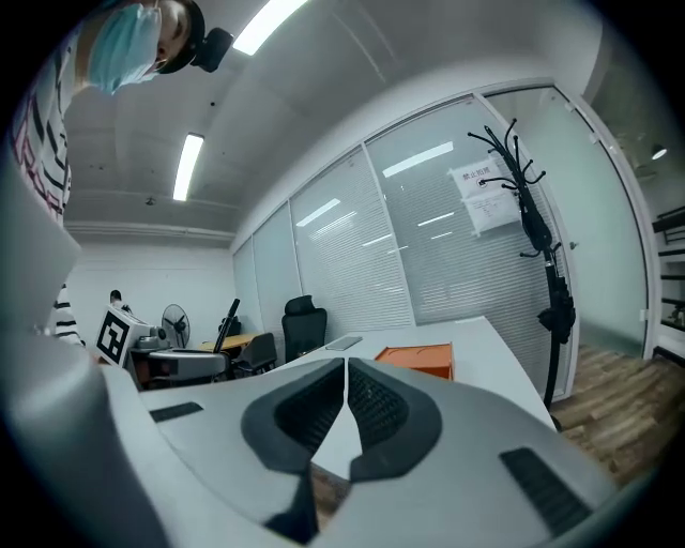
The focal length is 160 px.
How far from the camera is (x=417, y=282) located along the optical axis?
3.511 ft

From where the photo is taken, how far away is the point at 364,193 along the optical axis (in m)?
1.290

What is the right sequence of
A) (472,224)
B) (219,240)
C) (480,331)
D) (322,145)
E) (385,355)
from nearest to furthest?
(385,355)
(480,331)
(472,224)
(322,145)
(219,240)

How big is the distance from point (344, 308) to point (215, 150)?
10.476ft

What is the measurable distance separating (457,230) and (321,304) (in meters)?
1.302

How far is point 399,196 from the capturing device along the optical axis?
44.28 inches

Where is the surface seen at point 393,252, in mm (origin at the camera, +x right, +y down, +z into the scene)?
(361, -173, 1160)

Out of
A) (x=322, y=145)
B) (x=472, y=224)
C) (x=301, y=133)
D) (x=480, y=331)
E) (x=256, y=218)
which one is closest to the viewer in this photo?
(x=480, y=331)

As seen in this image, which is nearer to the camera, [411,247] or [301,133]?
[411,247]

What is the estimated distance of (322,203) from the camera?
1565 millimetres

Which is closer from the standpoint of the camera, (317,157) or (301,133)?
(317,157)

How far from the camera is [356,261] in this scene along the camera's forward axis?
52.69 inches

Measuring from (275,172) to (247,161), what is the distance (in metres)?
0.856

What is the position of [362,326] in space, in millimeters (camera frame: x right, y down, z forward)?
(149, 432, 1313)

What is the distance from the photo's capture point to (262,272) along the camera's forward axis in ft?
7.354

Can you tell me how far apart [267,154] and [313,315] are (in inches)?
111.36

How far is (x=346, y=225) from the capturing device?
1399 millimetres

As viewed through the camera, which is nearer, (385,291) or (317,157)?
(385,291)

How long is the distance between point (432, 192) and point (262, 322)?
2638mm

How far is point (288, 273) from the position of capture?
1.874 m

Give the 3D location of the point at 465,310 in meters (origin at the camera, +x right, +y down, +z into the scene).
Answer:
(0.776, 0.229, 0.891)

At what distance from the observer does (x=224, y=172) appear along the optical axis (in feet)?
7.581

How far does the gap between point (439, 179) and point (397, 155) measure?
1.357 ft
